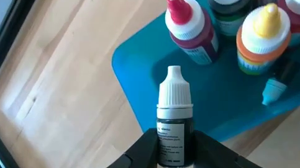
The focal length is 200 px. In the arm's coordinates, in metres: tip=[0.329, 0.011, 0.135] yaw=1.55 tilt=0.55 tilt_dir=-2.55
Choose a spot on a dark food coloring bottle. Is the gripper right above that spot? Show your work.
Dark food coloring bottle: pixel (174, 126)
Where the gripper would land: (178, 140)
Gap right in the image ≈ 0.003 m
Gap up in the image ≈ 0.008 m
Image right, in the arm's axes = (cos(yaw), sin(yaw)) = (cos(1.55), sin(1.55)) = (0.021, 1.000)
Image up, in the arm's axes = (-sin(yaw), cos(yaw)) = (-1.000, 0.021)
Move = gap right × image right + gap up × image up = 0.003 × (0.021, 1.000) + 0.008 × (-1.000, 0.021) = (-0.008, 0.003) m
Target = tip + move = (0.329, 0.011) + (-0.008, 0.003) = (0.321, 0.014) m
Distance to move = √((-0.008)² + 0.003²) = 0.009 m
Lined up (within 0.02 m)? 0.009 < 0.02, so yes
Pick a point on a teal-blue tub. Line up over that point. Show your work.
Teal-blue tub: pixel (145, 65)
Where the gripper would land: (178, 140)
Gap right in the image ≈ -0.047 m
Gap up in the image ≈ 0.064 m
Image right, in the arm's axes = (cos(yaw), sin(yaw)) = (cos(1.55), sin(1.55)) = (0.021, 1.000)
Image up, in the arm's axes = (-sin(yaw), cos(yaw)) = (-1.000, 0.021)
Move = gap right × image right + gap up × image up = -0.047 × (0.021, 1.000) + 0.064 × (-1.000, 0.021) = (-0.065, -0.046) m
Target = tip + move = (0.329, 0.011) + (-0.065, -0.046) = (0.264, -0.035) m
Distance to move = √((-0.065)² + (-0.046)²) = 0.080 m
Already lined up (within 0.02 m)? 0.080 ≥ 0.02, so no
